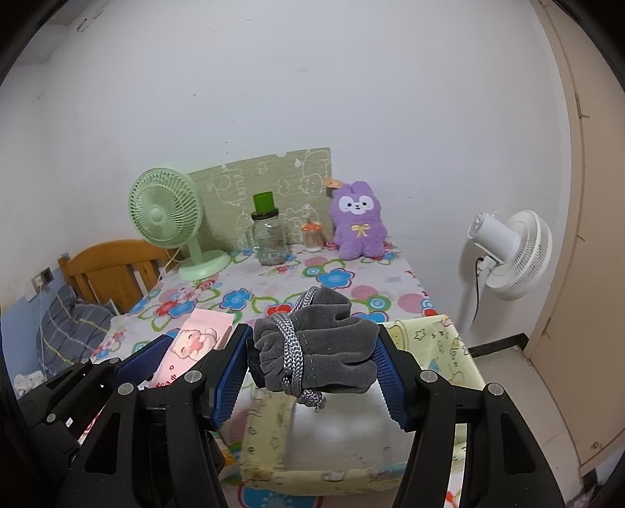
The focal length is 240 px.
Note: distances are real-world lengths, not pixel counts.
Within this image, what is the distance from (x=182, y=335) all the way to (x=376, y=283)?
1.357 ft

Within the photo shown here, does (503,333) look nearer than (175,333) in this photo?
No

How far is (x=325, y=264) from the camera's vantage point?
0.600 m

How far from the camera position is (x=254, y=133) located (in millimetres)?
608

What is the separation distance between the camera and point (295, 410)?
24.4 centimetres

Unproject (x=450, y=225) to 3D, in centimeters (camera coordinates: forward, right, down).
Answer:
(69.4, 46.7, -13.9)

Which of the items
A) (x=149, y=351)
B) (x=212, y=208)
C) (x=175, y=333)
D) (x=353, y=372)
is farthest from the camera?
(x=212, y=208)

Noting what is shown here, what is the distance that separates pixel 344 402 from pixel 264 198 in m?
0.482

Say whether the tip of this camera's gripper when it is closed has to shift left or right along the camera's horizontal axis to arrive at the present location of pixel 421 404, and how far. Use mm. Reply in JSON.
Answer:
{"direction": "right", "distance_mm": 35}

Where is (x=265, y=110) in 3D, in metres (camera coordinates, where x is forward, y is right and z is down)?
(0.574, -0.127, -0.449)

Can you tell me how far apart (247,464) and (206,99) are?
825mm

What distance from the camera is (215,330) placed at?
148mm

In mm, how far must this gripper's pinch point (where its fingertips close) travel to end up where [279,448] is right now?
142

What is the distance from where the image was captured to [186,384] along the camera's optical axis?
6.9 centimetres

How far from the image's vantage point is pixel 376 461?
0.177m

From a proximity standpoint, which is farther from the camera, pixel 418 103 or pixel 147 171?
pixel 418 103

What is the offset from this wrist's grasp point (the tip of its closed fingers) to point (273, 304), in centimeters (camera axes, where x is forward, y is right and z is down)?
(34.2, -7.4, 3.8)

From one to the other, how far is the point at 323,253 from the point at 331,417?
472 mm

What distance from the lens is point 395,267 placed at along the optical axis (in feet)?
1.771

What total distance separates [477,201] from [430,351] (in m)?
0.665

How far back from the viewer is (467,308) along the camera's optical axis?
84.1 centimetres

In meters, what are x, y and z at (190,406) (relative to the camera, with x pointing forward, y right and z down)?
(0.059, -0.037, 0.043)

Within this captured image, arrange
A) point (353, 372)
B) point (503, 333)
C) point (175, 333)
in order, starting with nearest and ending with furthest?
point (353, 372), point (175, 333), point (503, 333)

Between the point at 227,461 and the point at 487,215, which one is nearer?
the point at 227,461

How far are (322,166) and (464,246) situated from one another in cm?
55.8

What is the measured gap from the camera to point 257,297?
1.649ft

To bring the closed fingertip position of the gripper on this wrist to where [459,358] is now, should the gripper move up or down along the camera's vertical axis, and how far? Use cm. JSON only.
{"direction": "down", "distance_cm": 5.4}
